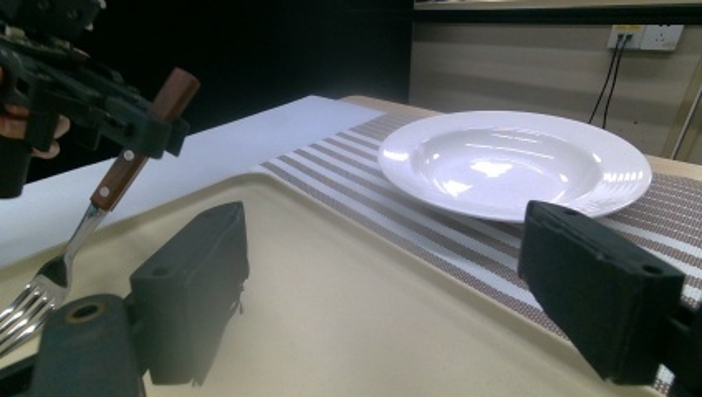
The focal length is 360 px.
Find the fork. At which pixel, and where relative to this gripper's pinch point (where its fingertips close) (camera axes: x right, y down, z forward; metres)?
[125, 174], offset (-0.147, -0.021, 0.107)

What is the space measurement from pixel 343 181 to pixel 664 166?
33.7 centimetres

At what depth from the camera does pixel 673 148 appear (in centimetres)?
116.8

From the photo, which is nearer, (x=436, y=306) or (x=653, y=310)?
(x=653, y=310)

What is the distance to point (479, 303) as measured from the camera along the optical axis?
8.01 inches

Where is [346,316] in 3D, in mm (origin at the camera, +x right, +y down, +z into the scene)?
(-2, 70, 212)

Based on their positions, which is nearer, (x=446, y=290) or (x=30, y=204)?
(x=446, y=290)

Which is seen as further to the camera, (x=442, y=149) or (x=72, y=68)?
(x=442, y=149)

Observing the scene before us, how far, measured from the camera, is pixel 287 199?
1.089 ft

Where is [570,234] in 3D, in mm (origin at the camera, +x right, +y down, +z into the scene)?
(49, 8, 79)

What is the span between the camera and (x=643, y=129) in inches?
47.23

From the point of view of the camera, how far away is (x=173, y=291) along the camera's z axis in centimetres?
6.2

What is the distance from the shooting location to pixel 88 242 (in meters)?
0.290

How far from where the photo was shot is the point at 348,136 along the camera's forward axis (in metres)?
0.462

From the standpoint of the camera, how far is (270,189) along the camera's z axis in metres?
0.351

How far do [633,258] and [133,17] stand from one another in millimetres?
828

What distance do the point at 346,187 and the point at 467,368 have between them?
0.677 feet

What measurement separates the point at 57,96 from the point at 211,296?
0.195 m
